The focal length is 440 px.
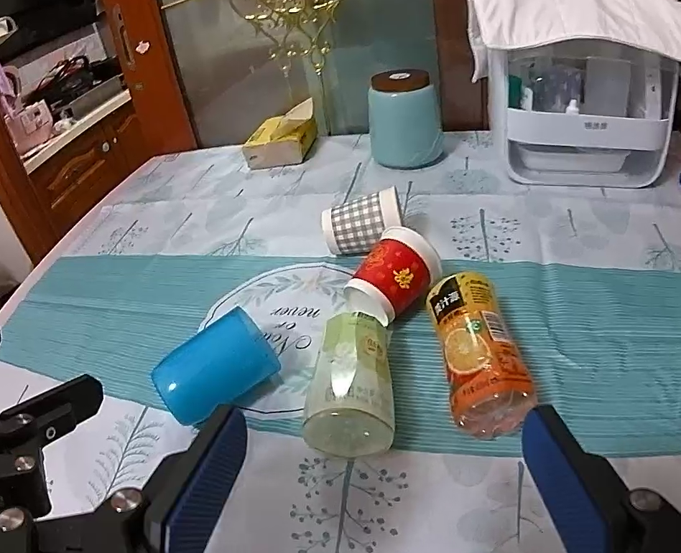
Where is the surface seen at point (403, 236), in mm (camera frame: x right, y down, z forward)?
(58, -38, 407)

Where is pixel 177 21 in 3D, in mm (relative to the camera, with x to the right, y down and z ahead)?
(-339, -511, 736)

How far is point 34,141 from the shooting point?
1290 mm

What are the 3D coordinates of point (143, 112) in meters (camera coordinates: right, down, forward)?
(-0.458, -0.375, 0.887)

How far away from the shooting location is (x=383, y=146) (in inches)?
25.25

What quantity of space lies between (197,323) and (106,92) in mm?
1700

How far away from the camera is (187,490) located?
3.24 inches

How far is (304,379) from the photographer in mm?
382

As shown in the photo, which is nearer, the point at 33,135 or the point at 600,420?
the point at 600,420

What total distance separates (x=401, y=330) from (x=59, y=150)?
156.9 cm

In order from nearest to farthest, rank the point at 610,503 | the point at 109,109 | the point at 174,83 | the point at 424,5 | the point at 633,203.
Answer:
the point at 610,503 < the point at 633,203 < the point at 424,5 < the point at 174,83 < the point at 109,109

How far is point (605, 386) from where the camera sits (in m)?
0.31

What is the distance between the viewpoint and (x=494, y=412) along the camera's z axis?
279mm

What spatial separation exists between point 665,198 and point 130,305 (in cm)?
74.3

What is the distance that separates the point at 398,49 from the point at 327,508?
73.0 cm

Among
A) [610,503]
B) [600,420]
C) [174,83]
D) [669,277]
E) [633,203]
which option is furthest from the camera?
[174,83]

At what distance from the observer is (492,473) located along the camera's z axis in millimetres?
283

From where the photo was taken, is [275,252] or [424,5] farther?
[424,5]

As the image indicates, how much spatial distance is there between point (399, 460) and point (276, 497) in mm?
97

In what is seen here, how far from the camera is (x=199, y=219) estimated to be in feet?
2.11

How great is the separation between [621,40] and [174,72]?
0.80 m

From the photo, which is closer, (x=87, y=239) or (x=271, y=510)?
(x=271, y=510)

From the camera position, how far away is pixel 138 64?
804 mm
